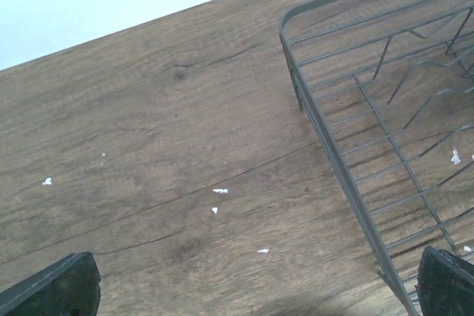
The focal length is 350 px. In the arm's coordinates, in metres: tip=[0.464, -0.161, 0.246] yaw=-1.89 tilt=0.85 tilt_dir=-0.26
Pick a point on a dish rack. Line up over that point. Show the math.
Dish rack: at (411, 61)
Spot straight below the gripper: (276, 288)
Offset right in the picture: about 0.157 m
Offset up in the picture: about 0.230 m
Picture right, in the arm's axes = (cos(yaw), sin(yaw)) = (cos(-1.89), sin(-1.89)) = (-0.314, -0.949)
Picture up, in the arm's axes = (-sin(yaw), cos(yaw)) = (0.949, -0.314)
Move = offset right * picture right + offset up * picture up = 0.157 * (-0.314, -0.949) + 0.230 * (0.949, -0.314) = (0.169, -0.221) m
Goal = tip + move = (0.464, -0.161) + (0.169, -0.221) = (0.633, -0.382) m
Distance to move = sqrt(0.169^2 + (-0.221)^2) = 0.278 m
Already lined up (within 0.02 m)? 0.278 >= 0.02, so no
